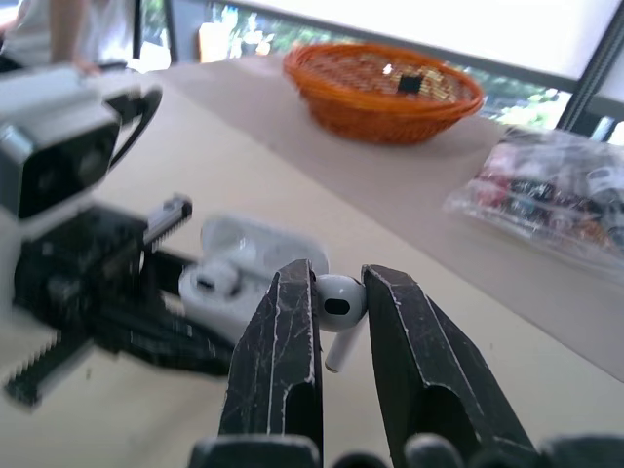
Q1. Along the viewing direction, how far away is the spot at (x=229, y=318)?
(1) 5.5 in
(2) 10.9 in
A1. 1

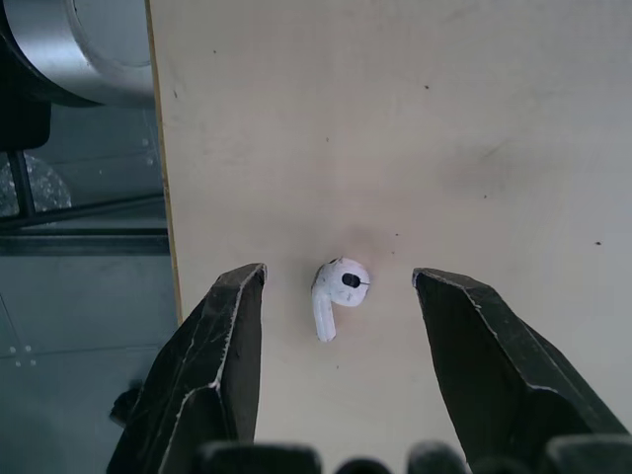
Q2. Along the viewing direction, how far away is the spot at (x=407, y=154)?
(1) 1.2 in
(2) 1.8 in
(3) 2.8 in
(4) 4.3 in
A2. 4

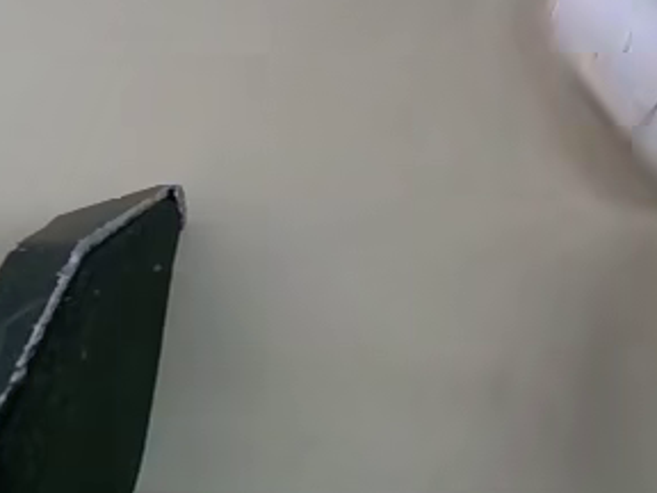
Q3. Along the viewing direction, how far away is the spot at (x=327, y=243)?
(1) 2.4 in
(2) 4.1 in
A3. 2

